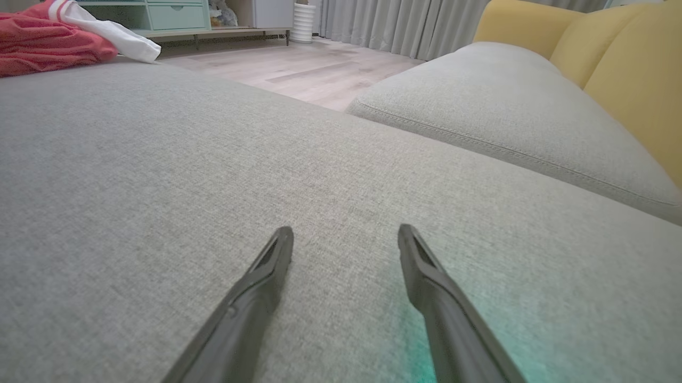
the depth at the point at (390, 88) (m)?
Roughly 0.488 meters from the viewpoint.
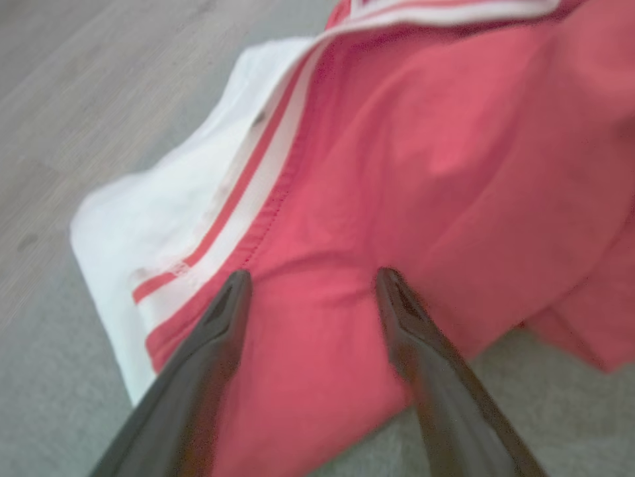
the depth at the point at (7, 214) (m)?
Roughly 0.576 meters from the viewpoint.
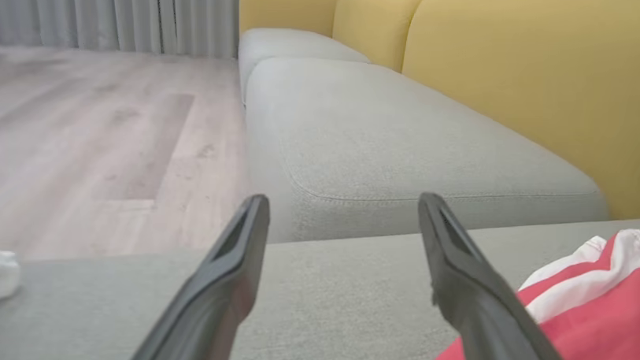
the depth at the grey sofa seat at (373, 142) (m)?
Roughly 0.621 meters from the viewpoint.
